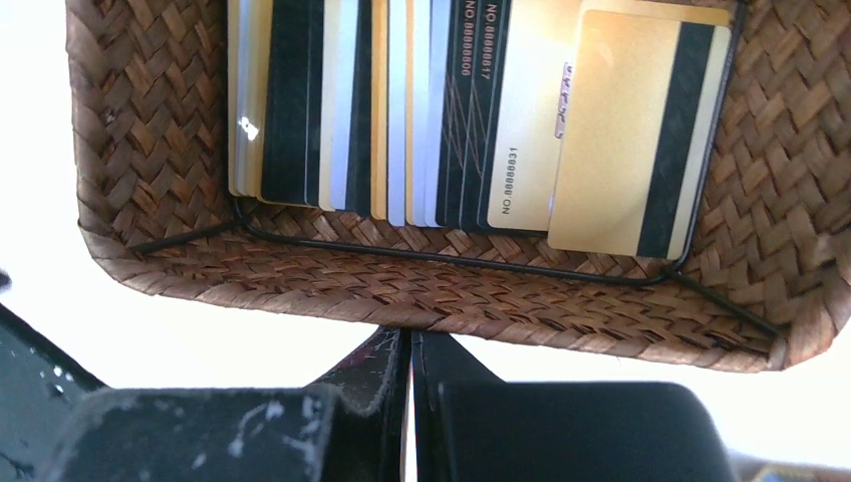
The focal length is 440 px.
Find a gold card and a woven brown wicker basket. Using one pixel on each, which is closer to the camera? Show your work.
Gold card: pixel (639, 115), depth ≈ 15.8 cm
Woven brown wicker basket: pixel (770, 258), depth ≈ 12.8 cm
Comparison: 12.8 < 15.8
Closer to the camera: woven brown wicker basket
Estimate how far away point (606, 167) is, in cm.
16.3
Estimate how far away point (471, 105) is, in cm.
16.2
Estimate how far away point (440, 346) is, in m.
0.098
